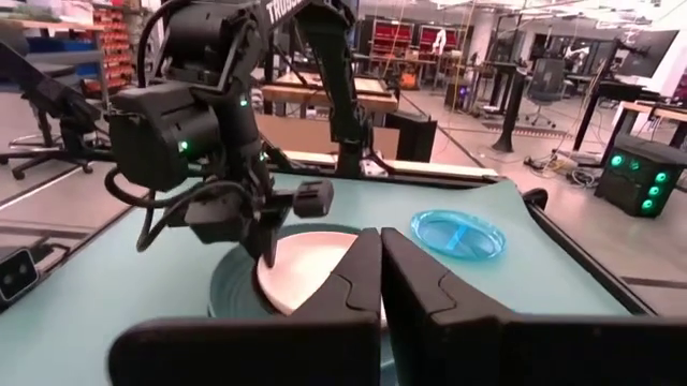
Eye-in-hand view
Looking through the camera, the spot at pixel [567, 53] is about 4.08 meters away.
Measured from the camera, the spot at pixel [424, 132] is 2.61 meters away.
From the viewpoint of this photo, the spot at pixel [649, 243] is 2.48 meters away.
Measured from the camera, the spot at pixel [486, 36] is 4.41 meters away.
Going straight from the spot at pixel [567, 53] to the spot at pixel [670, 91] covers 1.22 meters.
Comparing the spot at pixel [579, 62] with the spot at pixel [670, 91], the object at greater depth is the spot at pixel [579, 62].
